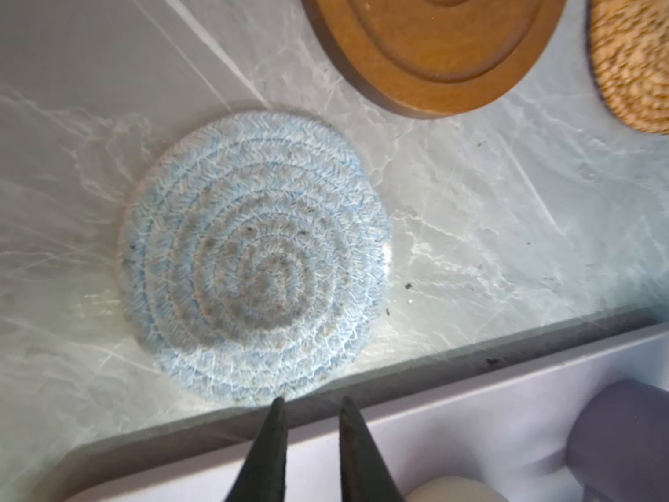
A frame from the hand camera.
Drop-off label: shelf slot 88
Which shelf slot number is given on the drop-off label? Slot 88
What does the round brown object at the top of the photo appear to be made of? Wood
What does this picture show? A gripper's two dark fingers reach over a grey marbled surface holding a pale blue woven round mat, a round brown wooden piece and part of a tan textured one, beside a pale bin with objects inside.
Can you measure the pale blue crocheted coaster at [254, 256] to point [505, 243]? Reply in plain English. The straight-line distance between the pale blue crocheted coaster at [254, 256] and point [505, 243] is 12.4 centimetres.
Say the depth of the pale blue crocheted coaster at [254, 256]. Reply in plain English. The pale blue crocheted coaster at [254, 256] has a depth from the camera of 11.0 centimetres.
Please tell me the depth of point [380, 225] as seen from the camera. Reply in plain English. As far as I can tell, point [380, 225] is 12.4 centimetres from the camera.
